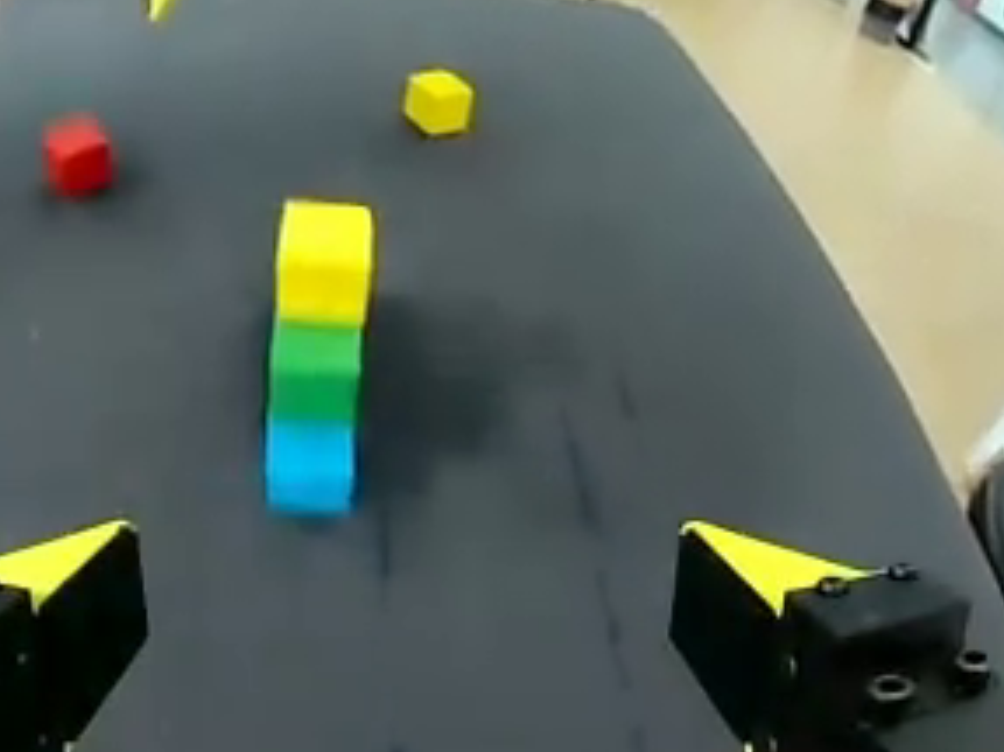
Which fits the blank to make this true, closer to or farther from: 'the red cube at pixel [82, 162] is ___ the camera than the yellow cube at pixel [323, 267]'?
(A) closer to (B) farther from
(B) farther from
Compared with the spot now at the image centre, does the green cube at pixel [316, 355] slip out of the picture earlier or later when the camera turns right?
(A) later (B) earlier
(B) earlier
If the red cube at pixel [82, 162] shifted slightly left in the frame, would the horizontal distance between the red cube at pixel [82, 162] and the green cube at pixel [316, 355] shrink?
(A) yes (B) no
(B) no
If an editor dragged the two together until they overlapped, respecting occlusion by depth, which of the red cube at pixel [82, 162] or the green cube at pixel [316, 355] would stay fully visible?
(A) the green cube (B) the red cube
(A) the green cube
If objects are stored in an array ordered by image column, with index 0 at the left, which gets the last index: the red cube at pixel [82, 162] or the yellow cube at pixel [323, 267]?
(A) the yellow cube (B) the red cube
(A) the yellow cube
